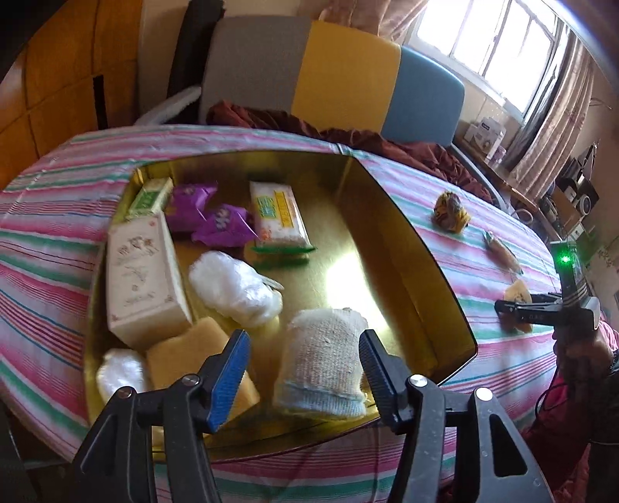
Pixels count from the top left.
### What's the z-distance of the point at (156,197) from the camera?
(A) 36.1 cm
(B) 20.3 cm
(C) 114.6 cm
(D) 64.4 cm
B

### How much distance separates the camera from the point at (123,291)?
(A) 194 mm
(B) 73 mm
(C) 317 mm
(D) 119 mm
D

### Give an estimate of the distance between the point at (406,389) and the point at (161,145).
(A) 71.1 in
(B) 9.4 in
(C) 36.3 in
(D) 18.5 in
D

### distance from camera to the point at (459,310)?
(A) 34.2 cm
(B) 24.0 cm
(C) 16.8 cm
C

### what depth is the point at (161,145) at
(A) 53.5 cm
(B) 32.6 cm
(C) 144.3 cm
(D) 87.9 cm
B

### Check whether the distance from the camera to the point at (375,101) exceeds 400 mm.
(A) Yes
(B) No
A

